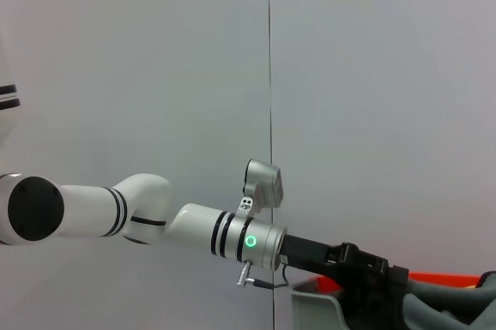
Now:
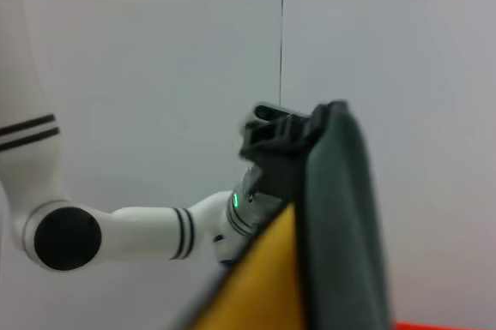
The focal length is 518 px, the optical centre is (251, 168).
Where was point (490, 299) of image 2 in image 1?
[486, 246]
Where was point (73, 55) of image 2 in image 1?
[54, 18]
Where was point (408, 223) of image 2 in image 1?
[403, 175]
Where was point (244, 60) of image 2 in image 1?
[230, 16]
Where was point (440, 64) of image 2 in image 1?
[432, 12]
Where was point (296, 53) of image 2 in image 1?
[284, 7]
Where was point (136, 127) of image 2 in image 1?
[123, 90]
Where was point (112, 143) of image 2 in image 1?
[101, 108]
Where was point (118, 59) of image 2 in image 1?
[101, 20]
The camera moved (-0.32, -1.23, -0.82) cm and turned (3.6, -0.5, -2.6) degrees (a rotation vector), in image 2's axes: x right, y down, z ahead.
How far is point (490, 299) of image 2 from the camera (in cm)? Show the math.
Same point in image 1: (486, 246)
Lens distortion: small
Corrected for the turn = (486, 246) rotated by (-3.6, 0.5, 2.6) degrees = (490, 291)
Shift in y = 291 - 299 = -8 px, too small to triangulate
Estimated depth ~ 79.7 cm
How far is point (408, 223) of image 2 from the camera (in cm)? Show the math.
Same point in image 1: (403, 175)
Lens distortion: small
Corrected for the turn = (403, 175) rotated by (-3.6, 0.5, 2.6) degrees = (407, 215)
Shift in y = 215 - 223 = -8 px, too small to triangulate
Estimated depth ~ 81.3 cm
